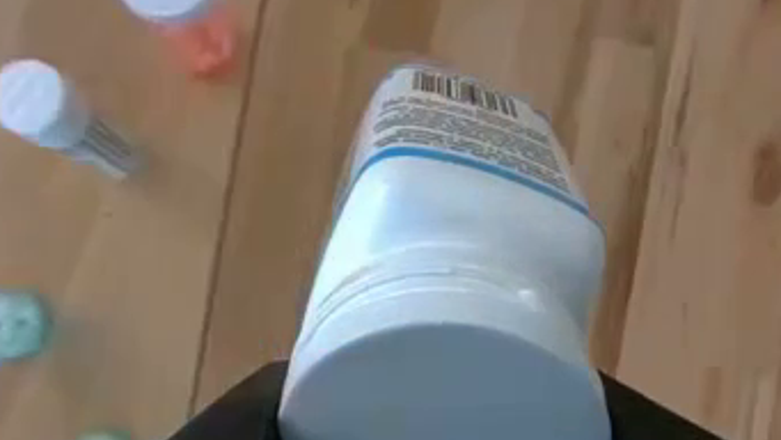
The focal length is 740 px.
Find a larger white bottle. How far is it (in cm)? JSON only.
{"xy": [443, 349], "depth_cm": 8.1}
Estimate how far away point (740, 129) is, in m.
0.41
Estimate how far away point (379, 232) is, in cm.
10.0
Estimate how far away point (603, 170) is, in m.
0.40
